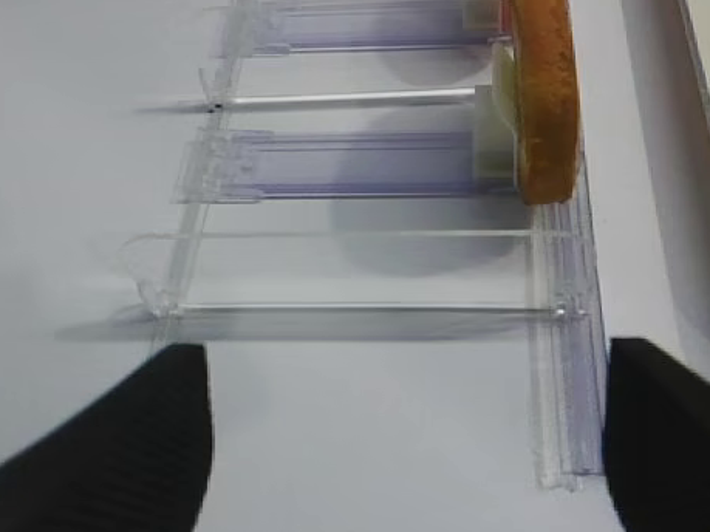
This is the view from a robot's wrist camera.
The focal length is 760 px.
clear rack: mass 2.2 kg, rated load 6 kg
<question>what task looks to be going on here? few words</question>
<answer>Placing or removing bread-like slices in a rack</answer>
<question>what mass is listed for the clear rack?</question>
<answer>The clear rack's mass is listed as 2.2 kg.</answer>
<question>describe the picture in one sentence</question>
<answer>Two dark gripper fingers point toward a clear plastic rack on a white tabletop, with a brown-edged, bread-like slice and some pale pieces standing at its far right.</answer>
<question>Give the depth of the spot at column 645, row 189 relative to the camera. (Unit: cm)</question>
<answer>~37.0 cm.</answer>
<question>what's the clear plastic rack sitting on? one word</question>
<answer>Table</answer>
